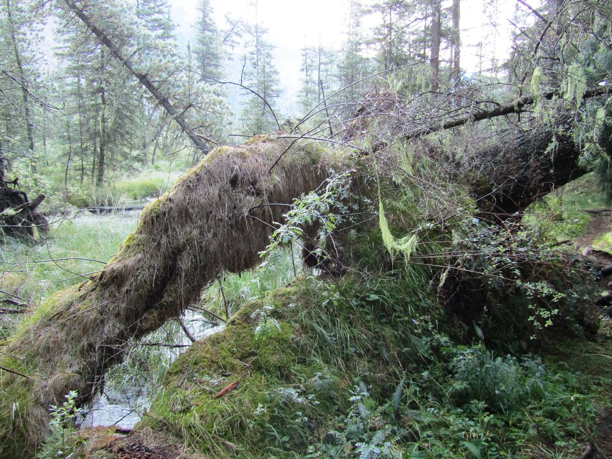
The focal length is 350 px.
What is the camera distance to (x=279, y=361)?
2.92 m

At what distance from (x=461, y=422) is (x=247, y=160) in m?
2.90

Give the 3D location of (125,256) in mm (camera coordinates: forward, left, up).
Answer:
(2963, 1534, -229)

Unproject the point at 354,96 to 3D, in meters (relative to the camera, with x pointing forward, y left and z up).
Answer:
(5.55, -0.78, 2.12)

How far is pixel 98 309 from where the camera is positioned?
2785mm

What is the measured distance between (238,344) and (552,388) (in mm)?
2804

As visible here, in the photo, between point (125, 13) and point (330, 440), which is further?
point (125, 13)

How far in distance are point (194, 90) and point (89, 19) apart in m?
3.39

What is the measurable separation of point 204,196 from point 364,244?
5.77 feet

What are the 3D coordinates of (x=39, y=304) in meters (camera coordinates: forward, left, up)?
(3.29, 2.51, -0.71)

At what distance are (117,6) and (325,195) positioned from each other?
1103cm

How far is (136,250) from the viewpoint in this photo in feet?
9.78

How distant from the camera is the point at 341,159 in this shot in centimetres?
381

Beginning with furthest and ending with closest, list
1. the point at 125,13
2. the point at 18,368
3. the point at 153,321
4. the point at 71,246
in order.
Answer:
the point at 125,13
the point at 71,246
the point at 153,321
the point at 18,368

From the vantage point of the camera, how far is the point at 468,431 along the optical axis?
266 centimetres

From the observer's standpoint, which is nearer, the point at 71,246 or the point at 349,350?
the point at 349,350

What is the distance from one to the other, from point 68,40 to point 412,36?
545 inches

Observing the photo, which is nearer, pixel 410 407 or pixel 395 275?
pixel 410 407

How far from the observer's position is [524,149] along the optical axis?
4316mm

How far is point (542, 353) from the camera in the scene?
3.66 metres

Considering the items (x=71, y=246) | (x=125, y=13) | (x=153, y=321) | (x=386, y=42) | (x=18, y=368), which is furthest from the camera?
(x=386, y=42)

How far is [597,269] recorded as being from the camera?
208 inches

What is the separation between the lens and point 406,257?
3195 millimetres
